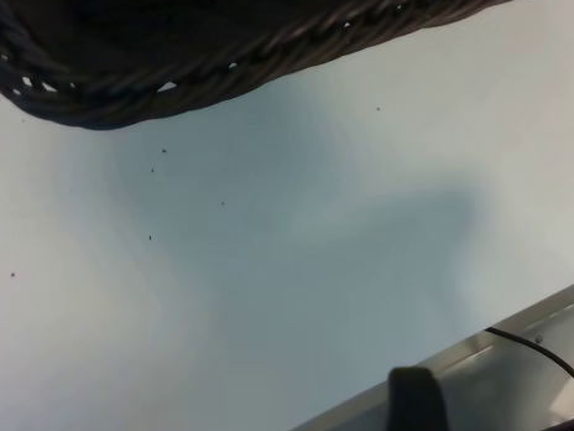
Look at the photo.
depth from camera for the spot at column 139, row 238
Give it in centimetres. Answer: 29.4
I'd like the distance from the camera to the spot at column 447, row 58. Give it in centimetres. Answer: 32.8
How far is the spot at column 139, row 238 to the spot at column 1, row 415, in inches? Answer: 3.7
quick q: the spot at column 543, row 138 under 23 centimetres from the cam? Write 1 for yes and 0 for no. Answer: 0
